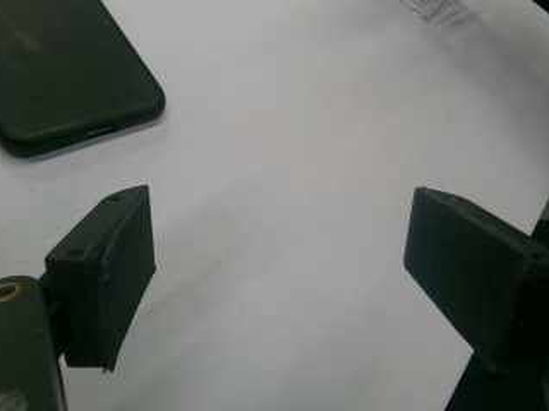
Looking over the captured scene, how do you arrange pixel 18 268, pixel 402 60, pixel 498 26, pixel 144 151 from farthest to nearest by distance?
1. pixel 498 26
2. pixel 402 60
3. pixel 144 151
4. pixel 18 268

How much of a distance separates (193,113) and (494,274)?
0.525 feet

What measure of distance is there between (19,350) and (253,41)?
234 mm

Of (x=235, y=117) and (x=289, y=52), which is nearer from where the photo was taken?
(x=235, y=117)

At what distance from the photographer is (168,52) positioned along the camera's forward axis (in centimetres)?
21.0

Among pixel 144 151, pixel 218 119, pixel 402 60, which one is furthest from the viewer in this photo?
pixel 402 60

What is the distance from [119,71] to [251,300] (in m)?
0.13

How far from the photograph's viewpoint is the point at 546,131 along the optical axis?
33.7 centimetres

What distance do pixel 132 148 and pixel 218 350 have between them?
0.10 m

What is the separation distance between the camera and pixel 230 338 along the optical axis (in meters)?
0.15

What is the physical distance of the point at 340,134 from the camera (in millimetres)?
234

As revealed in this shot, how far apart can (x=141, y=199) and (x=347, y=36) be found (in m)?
0.25

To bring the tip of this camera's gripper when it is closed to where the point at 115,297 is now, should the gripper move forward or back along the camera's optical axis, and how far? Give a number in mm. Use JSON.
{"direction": "back", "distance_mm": 39}

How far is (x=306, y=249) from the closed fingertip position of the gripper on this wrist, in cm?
7.7

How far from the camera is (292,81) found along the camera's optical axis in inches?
9.45

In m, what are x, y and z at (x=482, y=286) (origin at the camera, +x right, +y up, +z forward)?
(0.043, -0.017, 0.081)

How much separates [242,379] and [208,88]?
152 millimetres

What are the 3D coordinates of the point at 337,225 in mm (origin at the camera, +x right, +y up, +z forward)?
(32, -10, 200)

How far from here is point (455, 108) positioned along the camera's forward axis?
11.81 inches

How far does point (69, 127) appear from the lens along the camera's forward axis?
15.5 centimetres

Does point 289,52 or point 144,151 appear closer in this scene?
point 144,151

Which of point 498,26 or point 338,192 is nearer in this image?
point 338,192

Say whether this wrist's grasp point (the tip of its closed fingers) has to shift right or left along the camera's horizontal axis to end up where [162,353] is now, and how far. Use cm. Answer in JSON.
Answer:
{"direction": "left", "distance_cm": 4.2}

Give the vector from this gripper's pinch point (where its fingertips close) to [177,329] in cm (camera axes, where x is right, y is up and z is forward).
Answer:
(-3.8, -4.7, 3.1)

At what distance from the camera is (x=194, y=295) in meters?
0.15

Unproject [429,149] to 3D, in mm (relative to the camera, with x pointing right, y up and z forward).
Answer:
(105, 38, 262)

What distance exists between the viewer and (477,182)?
266 mm
